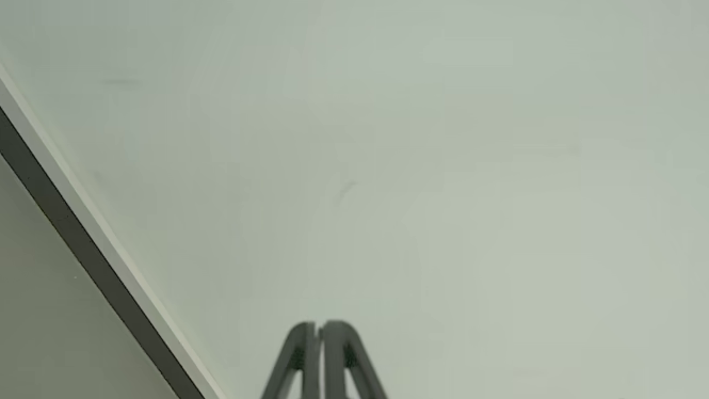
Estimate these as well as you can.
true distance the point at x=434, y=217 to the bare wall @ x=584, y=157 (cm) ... 16.5
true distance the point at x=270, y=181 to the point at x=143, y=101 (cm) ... 16.5
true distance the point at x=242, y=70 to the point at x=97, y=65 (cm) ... 16.4
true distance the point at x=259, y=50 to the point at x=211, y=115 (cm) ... 8.9
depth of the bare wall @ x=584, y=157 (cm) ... 58.0
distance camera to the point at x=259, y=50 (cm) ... 56.3
